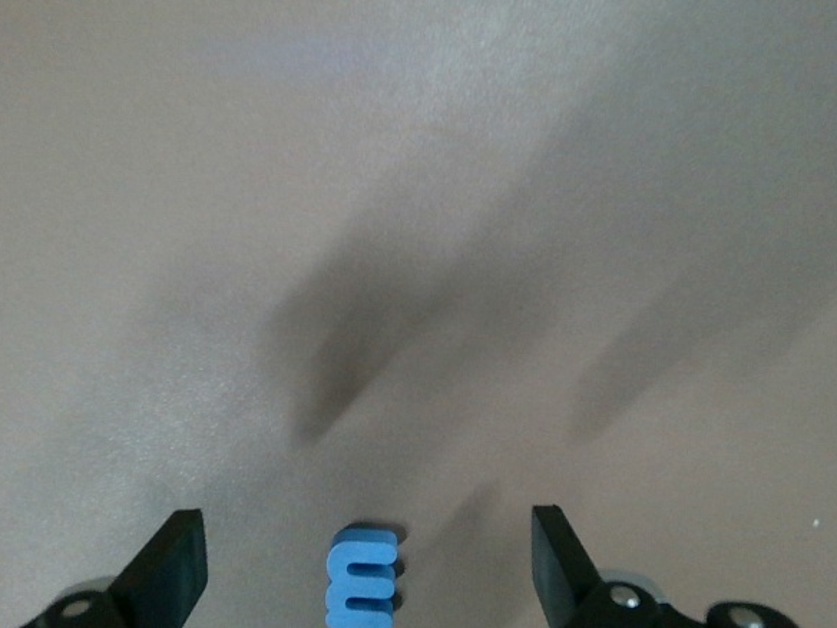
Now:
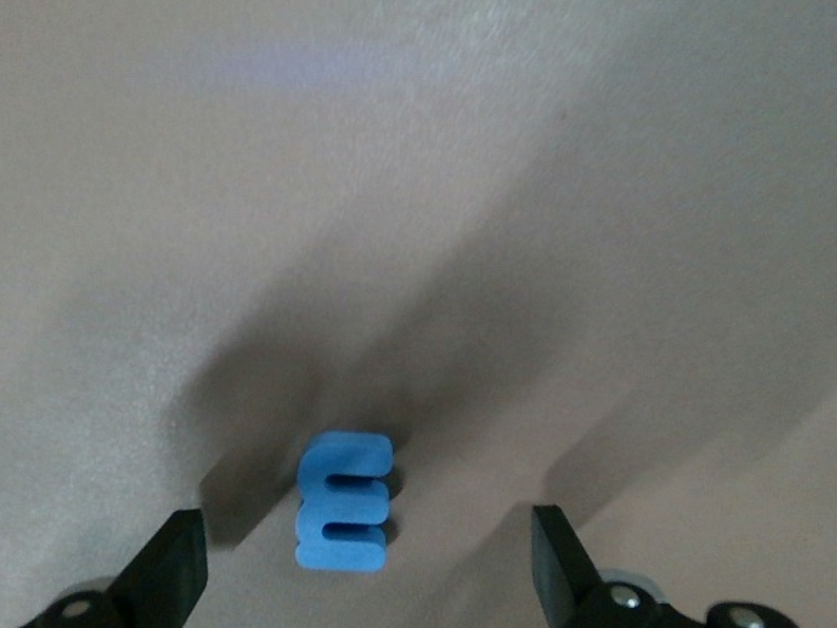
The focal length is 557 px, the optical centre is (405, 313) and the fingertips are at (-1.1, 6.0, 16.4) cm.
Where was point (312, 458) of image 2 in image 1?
[338, 550]
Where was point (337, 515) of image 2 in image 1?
[356, 592]
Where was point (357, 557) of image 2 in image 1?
[372, 622]
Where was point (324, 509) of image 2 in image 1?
[347, 588]
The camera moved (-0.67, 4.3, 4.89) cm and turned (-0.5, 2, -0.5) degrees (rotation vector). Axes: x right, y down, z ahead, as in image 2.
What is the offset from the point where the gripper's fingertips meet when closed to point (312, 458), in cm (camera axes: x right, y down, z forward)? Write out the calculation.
Same point in image 1: (338, 550)
Lens distortion: small
With the camera's turn undone = (338, 550) rotated by (0.5, -2, 0.5) degrees = (316, 545)
Parallax in y = 545 - 458 = 87 px
Pixels from centre = 545 - 313 = 232 px
Depth = (focal length × move down - pixels from centre × move ahead) / parallax = (557 × 4.3 - 232 × 4.89) / 87 = (2395.1 - 1134.48) / 87 = 1260.62 / 87 = 14.5 cm
Right of the camera = (x - centre x) × depth / focal length = (312 - 405) × 14.5 / 557 = -2.4 cm
Down from the camera = (y - centre y) × depth / focal length = (458 - 313) × 14.5 / 557 = 3.8 cm
From the fingertips = (right, down, depth) - fingertips = (-2.4, 3.8, 14.5) - (-1.1, 6.0, 16.4) = (-1.3, -2.2, -1.9) cm
Between the fingers? no
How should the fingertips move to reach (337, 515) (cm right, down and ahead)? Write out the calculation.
Same point in image 1: (356, 592)
Lens distortion: small
With the camera's turn undone = (356, 592) rotated by (0.5, -2, 0.5) degrees = (334, 586)
Parallax in y = 586 - 515 = 71 px
Pixels from centre = 586 - 313 = 273 px
Depth = (focal length × move down - pixels from centre × move ahead) / parallax = (557 × 4.3 - 273 × 4.89) / 71 = (2395.1 - 1334.97) / 71 = 1060.13 / 71 = 14.9 cm
Right of the camera = (x - centre x) × depth / focal length = (337 - 405) × 14.9 / 557 = -1.8 cm
Down from the camera = (y - centre y) × depth / focal length = (515 - 313) × 14.9 / 557 = 5.4 cm
From the fingertips = (right, down, depth) - fingertips = (-1.8, 5.4, 14.9) - (-1.1, 6.0, 16.4) = (-0.7, -0.6, -1.5) cm
Between the fingers? yes
